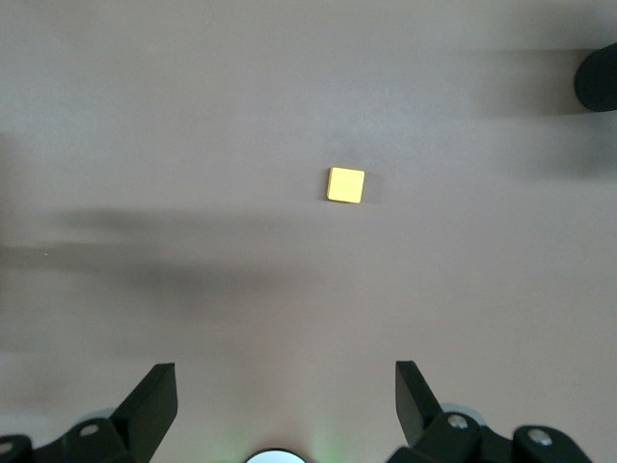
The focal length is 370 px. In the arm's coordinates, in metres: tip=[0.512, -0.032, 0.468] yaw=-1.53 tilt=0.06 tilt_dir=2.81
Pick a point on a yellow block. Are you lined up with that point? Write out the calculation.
Yellow block: pixel (345, 183)
Where the gripper would land: (307, 220)
Offset right in the image: about 0.060 m
Offset up in the image: about 0.064 m
Image right, in the arm's axes = (cos(yaw), sin(yaw)) = (cos(-1.53), sin(-1.53)) = (0.041, -0.999)
Image up, in the arm's axes = (-sin(yaw), cos(yaw)) = (0.999, 0.041)
Move = offset right * image right + offset up * image up = 0.060 * (0.041, -0.999) + 0.064 * (0.999, 0.041) = (0.066, -0.057) m
Goal = tip + move = (0.512, -0.032) + (0.066, -0.057) = (0.578, -0.089) m
Length of the move = sqrt(0.066^2 + (-0.057)^2) = 0.087 m
Lined up (within 0.02 m)? 0.087 >= 0.02, so no
